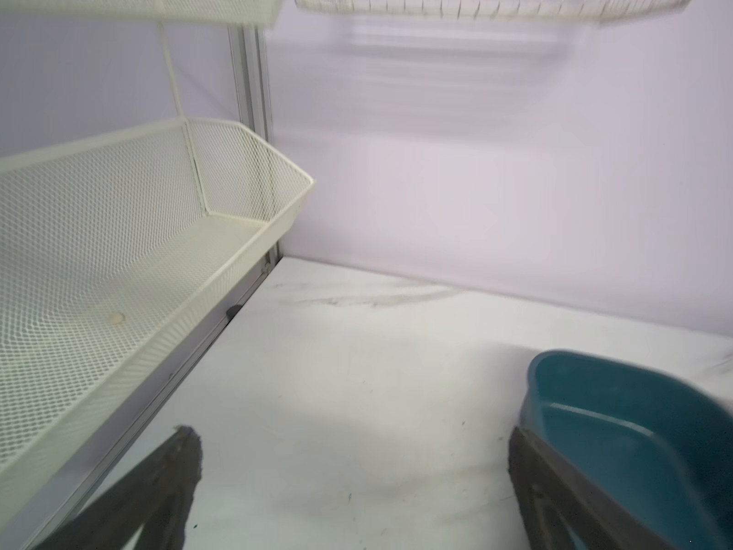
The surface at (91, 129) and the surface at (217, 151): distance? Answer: distance from the surface at (91, 129) to the surface at (217, 151) is roughly 9.7 centimetres
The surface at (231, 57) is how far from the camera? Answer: From the lens, the surface at (231, 57) is about 38.1 centimetres away.
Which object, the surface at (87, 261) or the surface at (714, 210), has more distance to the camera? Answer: Between the surface at (87, 261) and the surface at (714, 210), the more distant from the lens is the surface at (714, 210).
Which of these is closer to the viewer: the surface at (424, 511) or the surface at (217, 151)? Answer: Comparing the surface at (424, 511) with the surface at (217, 151), the nearer to the camera is the surface at (424, 511).
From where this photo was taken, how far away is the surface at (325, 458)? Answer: From the viewpoint of this photo, the surface at (325, 458) is 28.0 centimetres away.
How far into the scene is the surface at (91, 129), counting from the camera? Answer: From the viewpoint of this photo, the surface at (91, 129) is 22.9 centimetres away.
